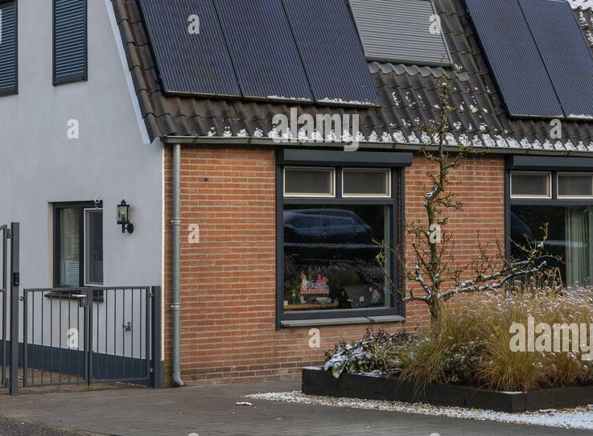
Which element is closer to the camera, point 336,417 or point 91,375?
point 336,417

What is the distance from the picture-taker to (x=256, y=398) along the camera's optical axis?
1411 cm

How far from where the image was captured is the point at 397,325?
17209 mm

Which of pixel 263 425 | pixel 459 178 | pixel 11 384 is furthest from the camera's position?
pixel 459 178

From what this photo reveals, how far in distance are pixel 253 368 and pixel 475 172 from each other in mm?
4335

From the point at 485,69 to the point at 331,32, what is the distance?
8.85ft

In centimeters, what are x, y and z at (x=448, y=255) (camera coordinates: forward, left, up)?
(1708, -203, -50)

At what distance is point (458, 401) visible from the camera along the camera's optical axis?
42.2 ft

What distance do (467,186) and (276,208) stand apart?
3047 millimetres

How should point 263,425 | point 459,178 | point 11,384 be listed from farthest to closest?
point 459,178 → point 11,384 → point 263,425

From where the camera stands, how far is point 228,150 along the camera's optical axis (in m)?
15.7

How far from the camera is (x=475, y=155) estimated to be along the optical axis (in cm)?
1773

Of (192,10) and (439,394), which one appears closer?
(439,394)

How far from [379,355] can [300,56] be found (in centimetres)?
448

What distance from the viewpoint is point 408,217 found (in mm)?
17243

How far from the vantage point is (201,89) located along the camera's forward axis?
606 inches

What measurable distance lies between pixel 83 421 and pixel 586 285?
9311 millimetres

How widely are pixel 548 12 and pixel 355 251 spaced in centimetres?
558

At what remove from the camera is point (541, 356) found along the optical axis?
1273 centimetres

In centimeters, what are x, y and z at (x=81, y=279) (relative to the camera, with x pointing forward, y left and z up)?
(1745, 291, -83)

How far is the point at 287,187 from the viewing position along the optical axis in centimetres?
1638

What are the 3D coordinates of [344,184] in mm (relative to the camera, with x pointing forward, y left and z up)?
(16770, -633, 438)

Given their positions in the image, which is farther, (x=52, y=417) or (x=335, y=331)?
(x=335, y=331)
